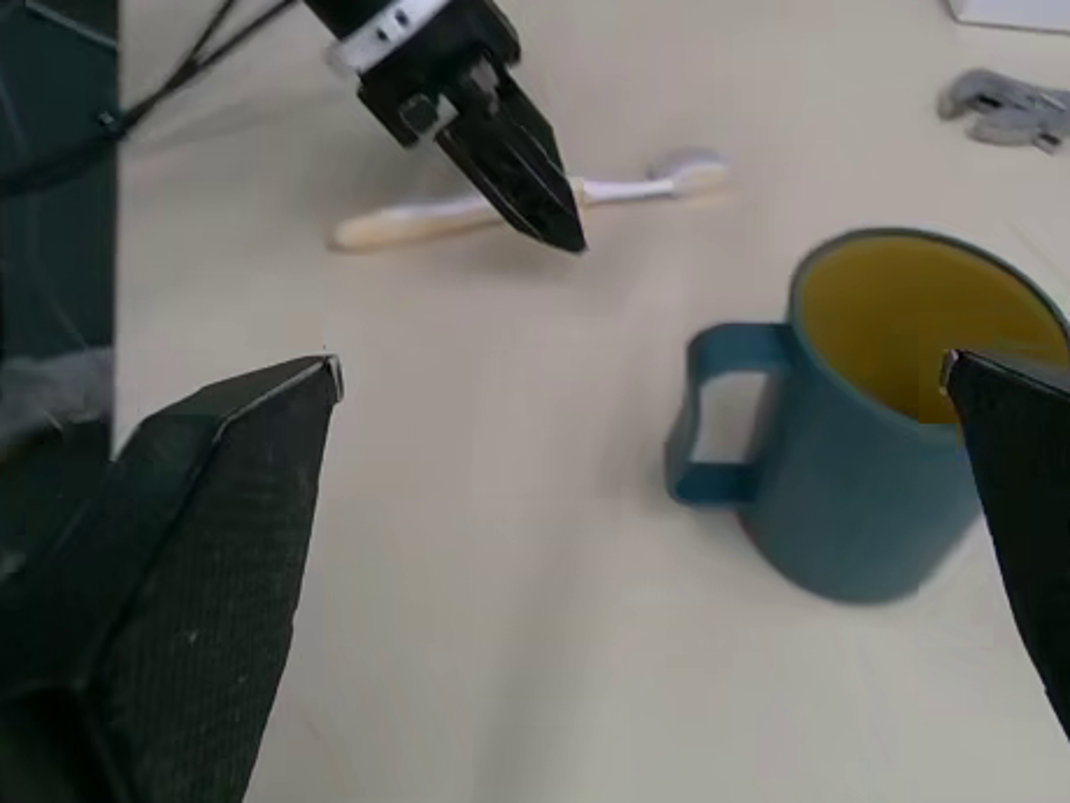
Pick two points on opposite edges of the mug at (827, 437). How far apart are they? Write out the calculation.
Physical size ≈ 11.6 cm
Edge pixels: (755, 544), (961, 242)
Apparent size = √((961 - 755)² + (544 - 242)²) = 366 px
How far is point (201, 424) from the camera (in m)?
0.073
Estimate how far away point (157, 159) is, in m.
0.427
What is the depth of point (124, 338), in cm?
35.3
